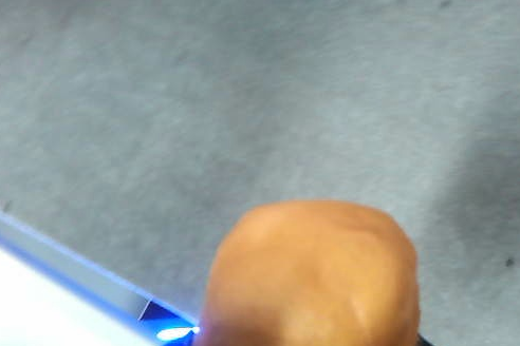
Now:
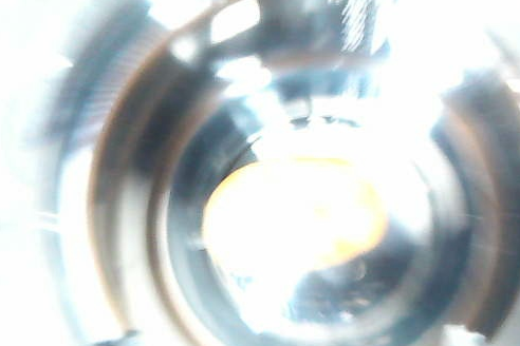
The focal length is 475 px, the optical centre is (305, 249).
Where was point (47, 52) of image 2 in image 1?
out of view
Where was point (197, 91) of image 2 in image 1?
out of view
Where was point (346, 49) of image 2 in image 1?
out of view
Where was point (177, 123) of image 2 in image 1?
out of view
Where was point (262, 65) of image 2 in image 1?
out of view
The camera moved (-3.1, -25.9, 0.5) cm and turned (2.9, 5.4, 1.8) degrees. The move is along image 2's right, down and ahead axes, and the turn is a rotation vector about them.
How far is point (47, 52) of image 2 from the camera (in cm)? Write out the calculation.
Match in image 1: out of view, so can't triangulate
Estimated depth ~ 32.1 cm
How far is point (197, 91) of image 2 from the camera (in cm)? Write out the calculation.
Match in image 1: out of view, so can't triangulate
Estimated depth ~ 26.0 cm
